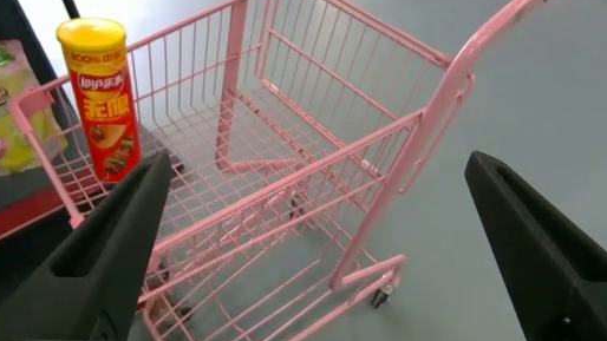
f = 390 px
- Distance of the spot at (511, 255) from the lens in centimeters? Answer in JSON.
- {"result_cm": 10}
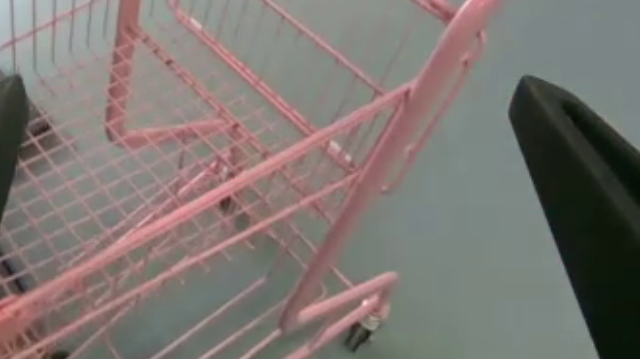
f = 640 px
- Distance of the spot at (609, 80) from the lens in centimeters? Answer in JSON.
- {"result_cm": 175}
